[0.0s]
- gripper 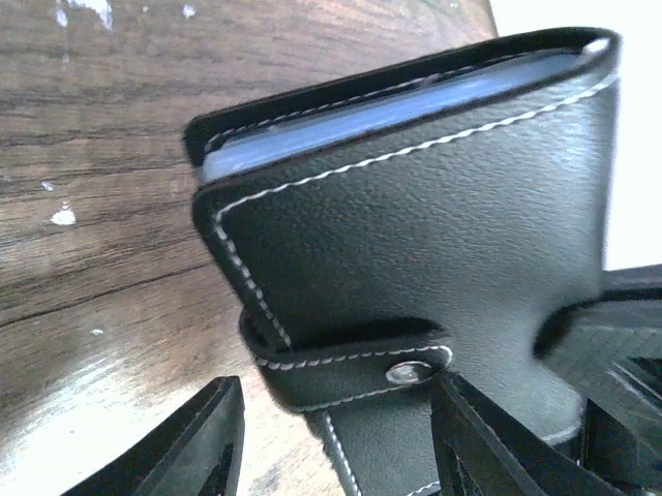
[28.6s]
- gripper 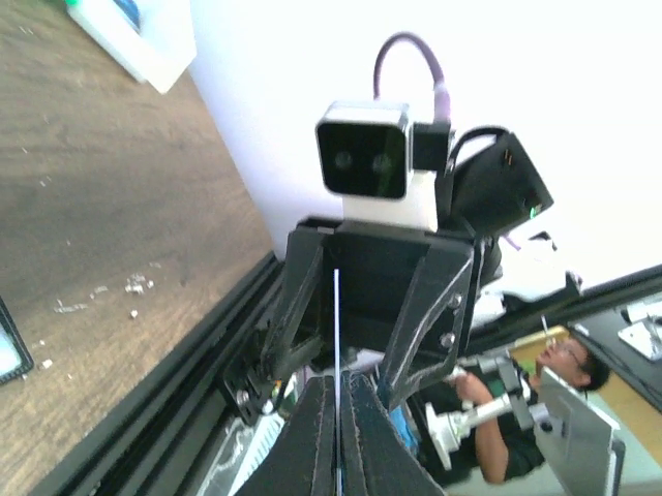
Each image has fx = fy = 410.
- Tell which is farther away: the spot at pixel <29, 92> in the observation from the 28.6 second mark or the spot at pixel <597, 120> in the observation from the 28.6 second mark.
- The spot at pixel <597, 120> in the observation from the 28.6 second mark
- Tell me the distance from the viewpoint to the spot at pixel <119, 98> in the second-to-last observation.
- About 10.8 centimetres
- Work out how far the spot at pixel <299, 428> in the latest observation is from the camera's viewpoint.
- About 6.6 centimetres
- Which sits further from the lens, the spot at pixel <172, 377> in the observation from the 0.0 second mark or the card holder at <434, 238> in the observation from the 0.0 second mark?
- The spot at pixel <172, 377> in the observation from the 0.0 second mark
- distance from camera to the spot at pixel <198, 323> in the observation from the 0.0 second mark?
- About 12.9 centimetres
